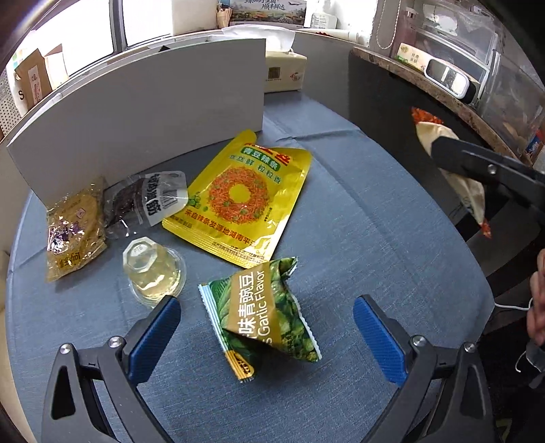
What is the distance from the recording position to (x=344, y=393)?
10.0cm

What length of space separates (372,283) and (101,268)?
8.55 inches

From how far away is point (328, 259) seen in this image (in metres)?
0.150

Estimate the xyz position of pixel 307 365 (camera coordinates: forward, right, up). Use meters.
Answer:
(0.110, 0.024, -0.080)

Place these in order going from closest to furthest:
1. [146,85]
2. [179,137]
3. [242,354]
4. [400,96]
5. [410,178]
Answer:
[242,354]
[146,85]
[179,137]
[410,178]
[400,96]

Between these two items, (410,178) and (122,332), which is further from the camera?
(410,178)

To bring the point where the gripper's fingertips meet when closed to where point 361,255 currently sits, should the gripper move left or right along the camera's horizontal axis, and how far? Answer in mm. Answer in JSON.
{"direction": "right", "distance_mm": 72}

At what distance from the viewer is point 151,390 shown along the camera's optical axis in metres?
0.091

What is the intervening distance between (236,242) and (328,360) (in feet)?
0.340

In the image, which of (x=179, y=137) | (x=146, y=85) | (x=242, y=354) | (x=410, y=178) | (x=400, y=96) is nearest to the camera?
(x=242, y=354)

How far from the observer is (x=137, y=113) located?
139 millimetres

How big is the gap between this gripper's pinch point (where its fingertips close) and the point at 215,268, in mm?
41

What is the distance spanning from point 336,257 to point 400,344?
0.092 m

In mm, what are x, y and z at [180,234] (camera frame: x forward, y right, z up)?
(147, -67, 1)

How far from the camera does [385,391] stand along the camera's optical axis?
0.320 feet

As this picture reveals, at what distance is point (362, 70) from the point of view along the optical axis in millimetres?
454

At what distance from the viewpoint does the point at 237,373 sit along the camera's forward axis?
0.092m

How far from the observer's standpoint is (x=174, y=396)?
0.092m

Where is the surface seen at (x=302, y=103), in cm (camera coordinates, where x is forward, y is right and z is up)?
(29.8, 5.7, 22.4)

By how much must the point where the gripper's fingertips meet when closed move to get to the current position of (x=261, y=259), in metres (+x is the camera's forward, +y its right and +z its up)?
(0.014, -0.005, 0.018)

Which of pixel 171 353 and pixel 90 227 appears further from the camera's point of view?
pixel 90 227

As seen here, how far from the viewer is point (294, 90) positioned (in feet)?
1.078

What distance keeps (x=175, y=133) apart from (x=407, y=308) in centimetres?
26.5

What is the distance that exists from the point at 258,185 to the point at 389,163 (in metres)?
0.181

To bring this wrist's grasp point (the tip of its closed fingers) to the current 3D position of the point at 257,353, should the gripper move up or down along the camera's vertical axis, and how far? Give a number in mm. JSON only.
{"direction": "down", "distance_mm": 29}

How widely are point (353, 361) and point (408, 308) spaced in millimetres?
62

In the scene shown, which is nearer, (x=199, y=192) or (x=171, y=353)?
(x=171, y=353)
